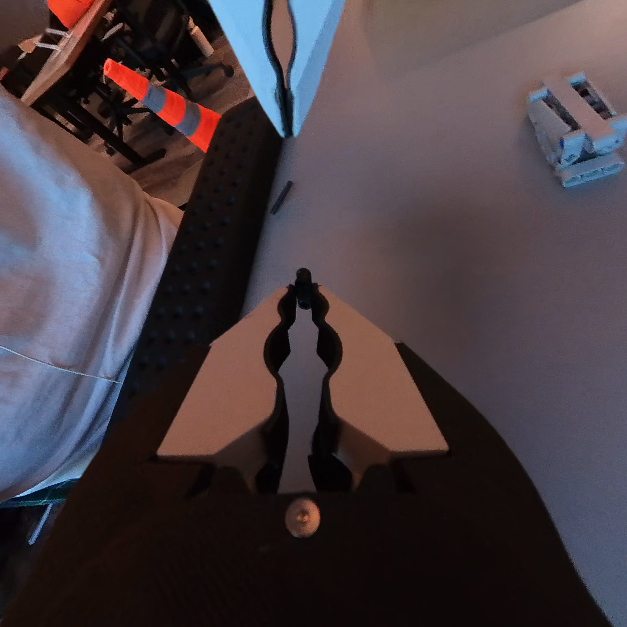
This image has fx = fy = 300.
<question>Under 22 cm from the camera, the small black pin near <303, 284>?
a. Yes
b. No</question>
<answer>a</answer>
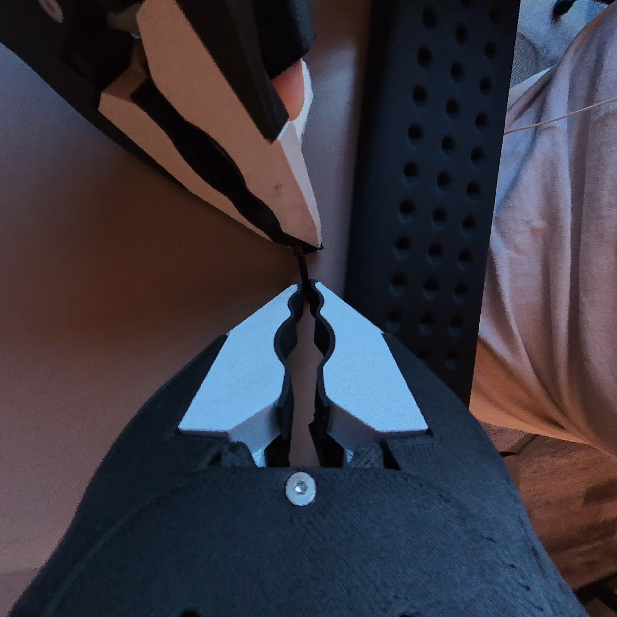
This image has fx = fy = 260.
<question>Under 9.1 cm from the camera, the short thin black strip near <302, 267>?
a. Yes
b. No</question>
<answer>b</answer>
